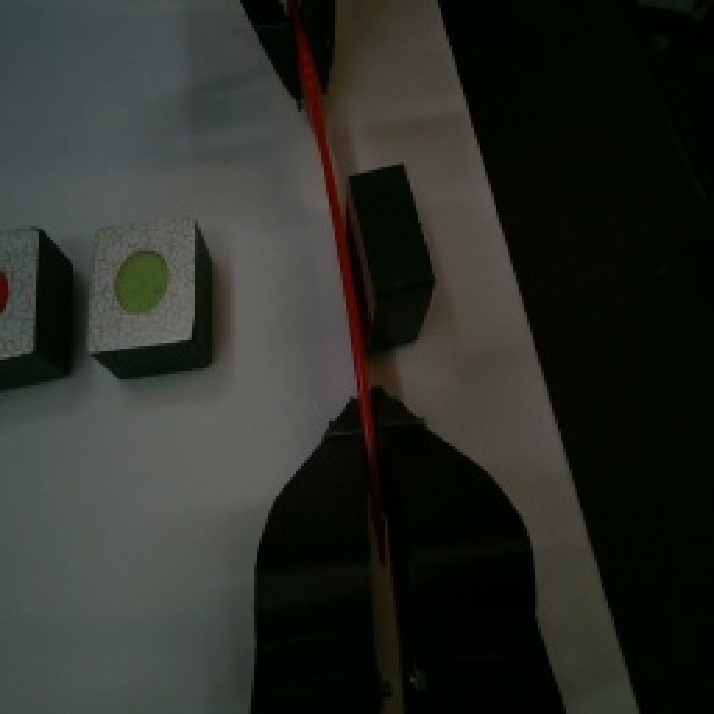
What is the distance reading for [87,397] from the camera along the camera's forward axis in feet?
0.458

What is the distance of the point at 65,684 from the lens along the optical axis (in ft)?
0.384

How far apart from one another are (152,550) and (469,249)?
129 mm

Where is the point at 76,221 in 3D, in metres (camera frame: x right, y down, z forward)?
(-0.104, -0.038, 0.157)

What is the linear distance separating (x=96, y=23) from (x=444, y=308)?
0.574ft

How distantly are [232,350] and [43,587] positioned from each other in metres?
0.075

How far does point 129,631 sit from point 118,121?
0.142 m

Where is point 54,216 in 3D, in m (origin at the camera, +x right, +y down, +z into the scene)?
(-0.113, -0.040, 0.158)

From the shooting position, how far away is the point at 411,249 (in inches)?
4.79

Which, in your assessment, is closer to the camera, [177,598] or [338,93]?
[177,598]

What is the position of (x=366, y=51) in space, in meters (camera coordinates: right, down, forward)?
(0.003, -0.098, 0.183)

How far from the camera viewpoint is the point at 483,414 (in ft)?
0.461

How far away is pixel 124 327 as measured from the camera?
12.8cm

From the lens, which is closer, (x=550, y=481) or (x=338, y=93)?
(x=550, y=481)

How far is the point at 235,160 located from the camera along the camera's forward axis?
0.544 ft

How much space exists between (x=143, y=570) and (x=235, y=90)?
139 millimetres

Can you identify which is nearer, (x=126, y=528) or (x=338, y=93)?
(x=126, y=528)

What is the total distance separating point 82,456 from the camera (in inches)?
5.28

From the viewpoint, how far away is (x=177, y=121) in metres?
0.170

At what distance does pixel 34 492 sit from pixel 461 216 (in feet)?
0.520

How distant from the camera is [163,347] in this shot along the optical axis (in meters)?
0.129
